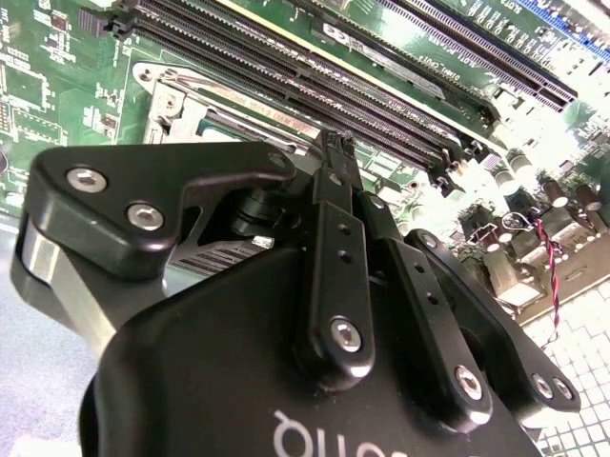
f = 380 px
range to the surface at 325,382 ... 0.07 metres
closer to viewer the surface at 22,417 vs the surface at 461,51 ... The surface at 461,51
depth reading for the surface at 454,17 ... 0.12 metres
